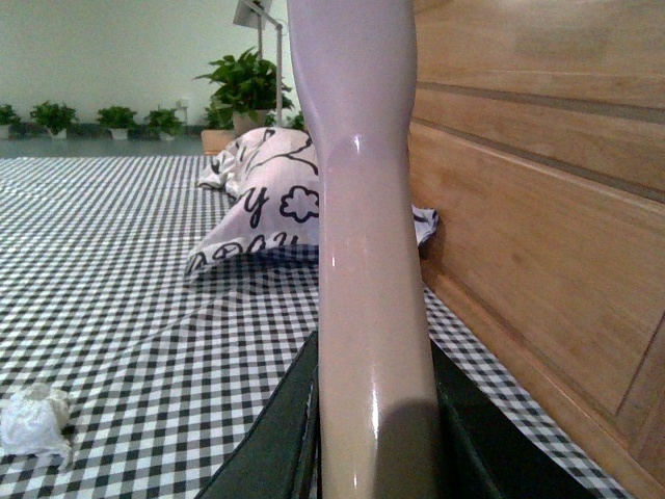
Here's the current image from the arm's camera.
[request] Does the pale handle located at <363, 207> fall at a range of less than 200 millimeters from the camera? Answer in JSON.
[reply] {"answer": true}
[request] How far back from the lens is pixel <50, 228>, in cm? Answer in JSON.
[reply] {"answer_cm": 88.8}
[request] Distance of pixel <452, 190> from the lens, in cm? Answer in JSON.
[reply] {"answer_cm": 66.6}
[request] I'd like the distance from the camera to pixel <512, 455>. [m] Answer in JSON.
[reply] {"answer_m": 0.062}
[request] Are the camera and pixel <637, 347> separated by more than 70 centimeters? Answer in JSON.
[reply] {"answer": false}
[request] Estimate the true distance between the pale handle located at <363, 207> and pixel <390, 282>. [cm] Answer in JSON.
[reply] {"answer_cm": 2.1}
